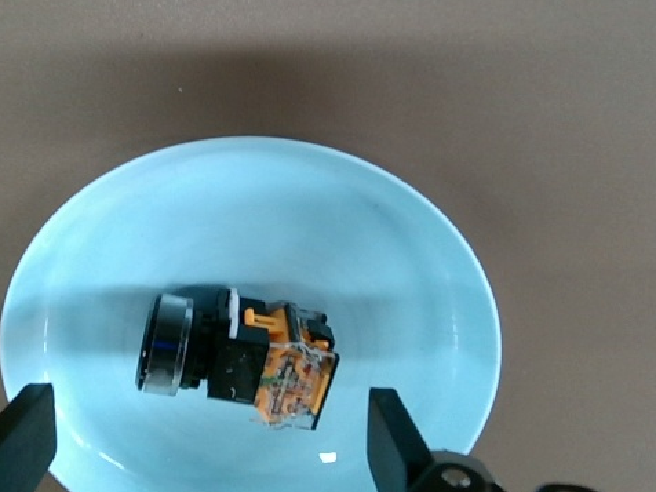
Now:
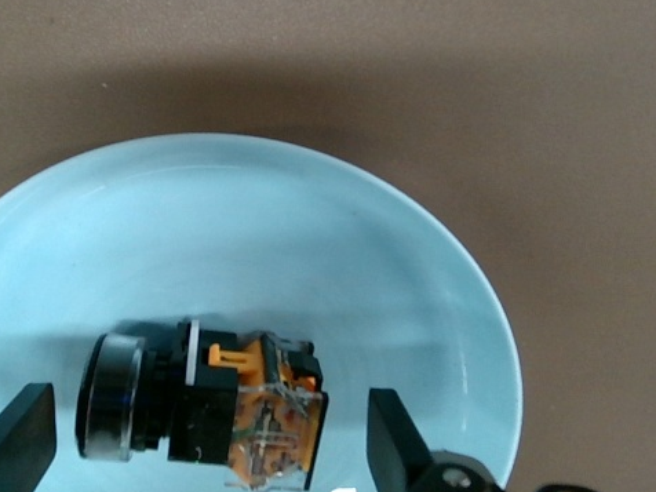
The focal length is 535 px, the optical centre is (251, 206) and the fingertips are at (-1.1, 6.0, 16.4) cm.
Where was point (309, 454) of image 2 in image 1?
[319, 400]
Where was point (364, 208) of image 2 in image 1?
[379, 199]
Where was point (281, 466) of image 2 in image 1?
[296, 408]
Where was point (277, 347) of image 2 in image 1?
[297, 316]
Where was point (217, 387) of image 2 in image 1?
[252, 341]
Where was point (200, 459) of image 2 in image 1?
[233, 398]
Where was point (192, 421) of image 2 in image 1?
[230, 366]
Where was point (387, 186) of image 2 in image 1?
[400, 182]
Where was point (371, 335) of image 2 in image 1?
[378, 305]
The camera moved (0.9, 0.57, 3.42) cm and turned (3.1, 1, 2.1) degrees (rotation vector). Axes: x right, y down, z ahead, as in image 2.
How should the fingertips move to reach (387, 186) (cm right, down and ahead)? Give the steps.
In image 1: (400, 182)
Lens distortion: small
With the camera's turn undone = (400, 182) rotated by (-3.1, -1, -2.1) degrees = (389, 206)
Parallax in y = 206 - 186 = 20 px
Pixels from centre = 206 - 206 = 0 px
Depth = (focal length × move down - pixels from centre × move ahead) / parallax = (535 × 0.57 - 0 × 3.42) / 20 = (304.95 - 0) / 20 = 304.95 / 20 = 15.2 cm
Right of the camera = (x - centre x) × depth / focal length = (387 - 251) × 15.2 / 535 = 3.9 cm
Down from the camera = (y - centre y) × depth / focal length = (186 - 206) × 15.2 / 535 = -0.6 cm
From the fingertips = (right, down, depth) - fingertips = (3.9, -0.6, 15.2) - (-1.1, 6.0, 16.4) = (5.0, -6.6, -1.2) cm
Would closing now pinch that exact spot? no
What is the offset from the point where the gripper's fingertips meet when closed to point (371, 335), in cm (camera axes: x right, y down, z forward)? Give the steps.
In image 1: (378, 305)
Lens distortion: small
With the camera's turn undone = (378, 305) rotated by (-3.1, -1, -2.1) degrees = (374, 330)
Parallax in y = 330 - 335 = -5 px, too small to triangulate
Estimated depth ≈ 17.2 cm
Right of the camera = (x - centre x) × depth / focal length = (371 - 251) × 17.2 / 535 = 3.9 cm
Down from the camera = (y - centre y) × depth / focal length = (335 - 206) × 17.2 / 535 = 4.1 cm
From the fingertips = (right, down, depth) - fingertips = (3.9, 4.1, 17.2) - (-1.1, 6.0, 16.4) = (5.0, -1.9, 0.8) cm
Would closing now pinch that exact spot? maybe
